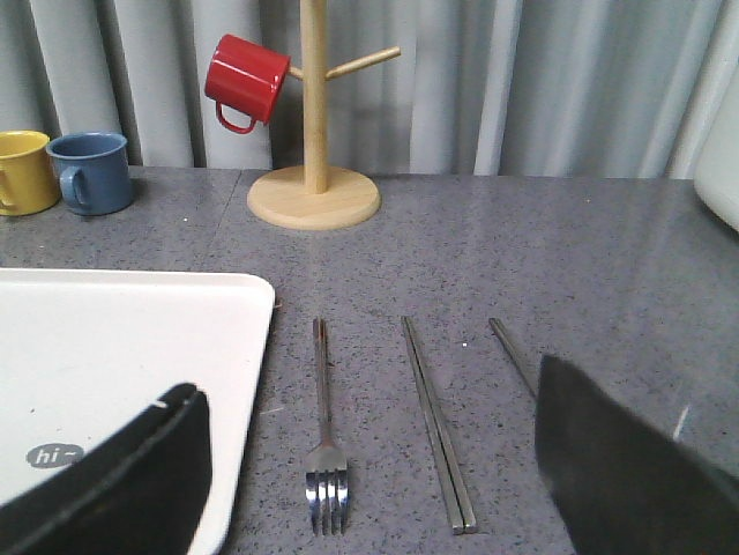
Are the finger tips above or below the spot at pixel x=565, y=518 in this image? Above.
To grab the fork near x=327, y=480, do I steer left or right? Left.
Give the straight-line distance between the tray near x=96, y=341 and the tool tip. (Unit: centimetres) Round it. 37 cm.
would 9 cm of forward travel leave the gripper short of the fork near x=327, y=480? Yes.
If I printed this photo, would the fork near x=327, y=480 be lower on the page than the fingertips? Yes.
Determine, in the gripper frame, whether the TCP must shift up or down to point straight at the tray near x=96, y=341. Down.
